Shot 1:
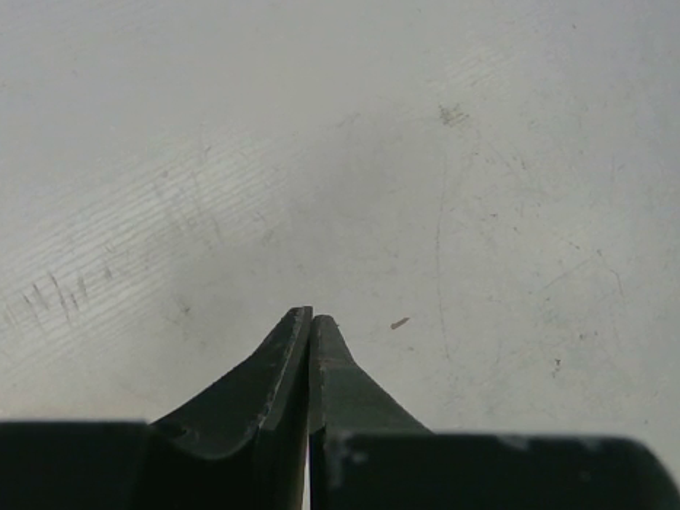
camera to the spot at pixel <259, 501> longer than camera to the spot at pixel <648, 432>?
No.
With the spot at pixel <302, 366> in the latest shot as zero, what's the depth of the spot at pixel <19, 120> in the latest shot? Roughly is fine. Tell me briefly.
by 18 centimeters
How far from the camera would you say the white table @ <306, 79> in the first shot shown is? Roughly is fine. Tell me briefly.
That's 33 centimeters.
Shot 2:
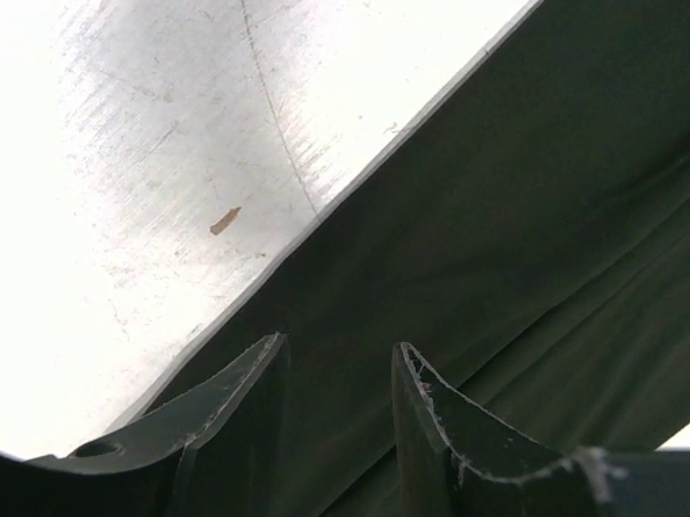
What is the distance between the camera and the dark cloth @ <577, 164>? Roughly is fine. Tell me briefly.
Roughly 19 centimeters from the viewpoint.
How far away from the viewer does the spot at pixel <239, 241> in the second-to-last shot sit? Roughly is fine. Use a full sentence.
The camera is 32 centimeters from the spot at pixel <239, 241> in the second-to-last shot.
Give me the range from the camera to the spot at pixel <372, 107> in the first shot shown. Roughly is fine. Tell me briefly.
Roughly 34 centimeters.
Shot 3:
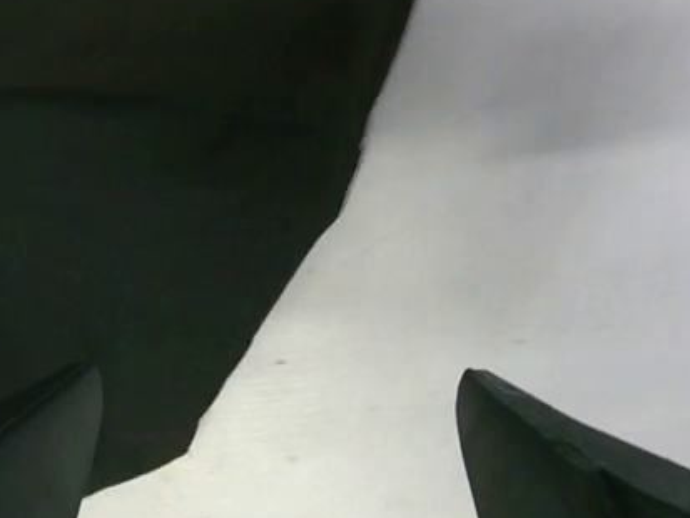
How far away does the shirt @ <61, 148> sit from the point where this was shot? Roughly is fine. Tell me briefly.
It's roughly 18 centimeters from the lens.
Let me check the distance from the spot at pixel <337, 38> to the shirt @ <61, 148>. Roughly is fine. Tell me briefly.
About 8 centimeters, straight-line.
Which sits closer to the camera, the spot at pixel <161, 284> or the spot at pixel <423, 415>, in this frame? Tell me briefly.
The spot at pixel <161, 284>, it seems.
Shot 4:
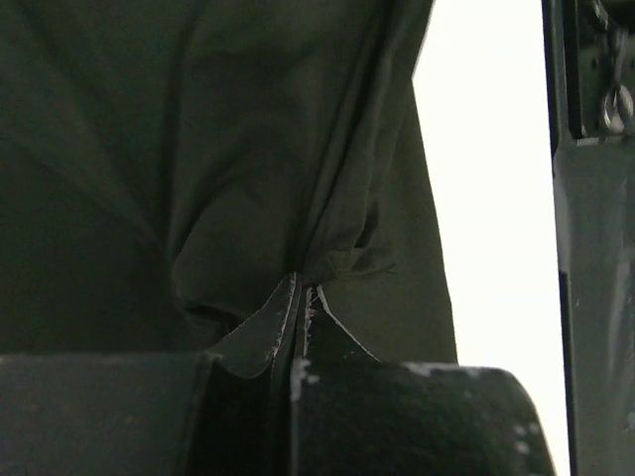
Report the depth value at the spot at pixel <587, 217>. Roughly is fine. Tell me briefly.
It's about 27 centimeters away.
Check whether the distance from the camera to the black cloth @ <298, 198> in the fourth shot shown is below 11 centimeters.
No.
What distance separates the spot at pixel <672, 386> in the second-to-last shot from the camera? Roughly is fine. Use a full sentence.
The spot at pixel <672, 386> in the second-to-last shot sits about 26 centimeters away.
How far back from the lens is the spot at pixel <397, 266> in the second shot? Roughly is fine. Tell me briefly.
Somewhere near 20 centimeters.
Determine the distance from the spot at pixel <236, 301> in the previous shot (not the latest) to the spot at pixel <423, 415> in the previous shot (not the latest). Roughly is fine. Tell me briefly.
Straight line: 9 centimeters.
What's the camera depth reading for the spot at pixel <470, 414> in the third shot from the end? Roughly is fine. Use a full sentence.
The camera is 9 centimeters from the spot at pixel <470, 414> in the third shot from the end.
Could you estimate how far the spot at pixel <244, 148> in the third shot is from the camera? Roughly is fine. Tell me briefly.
It's roughly 19 centimeters from the lens.
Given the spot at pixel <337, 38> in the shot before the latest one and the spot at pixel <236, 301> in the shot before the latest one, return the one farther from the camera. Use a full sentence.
It's the spot at pixel <236, 301> in the shot before the latest one.
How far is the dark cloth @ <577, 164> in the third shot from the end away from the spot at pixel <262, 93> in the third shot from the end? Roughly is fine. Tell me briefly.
About 11 centimeters.
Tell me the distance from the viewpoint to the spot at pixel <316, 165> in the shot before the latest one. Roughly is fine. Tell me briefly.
The depth is 19 centimeters.
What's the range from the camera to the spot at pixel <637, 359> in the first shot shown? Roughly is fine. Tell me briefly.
Depth: 39 centimeters.
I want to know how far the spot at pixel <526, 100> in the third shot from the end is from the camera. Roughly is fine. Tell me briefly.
That's 18 centimeters.
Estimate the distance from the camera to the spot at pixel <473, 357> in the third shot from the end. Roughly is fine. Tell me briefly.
Somewhere near 22 centimeters.
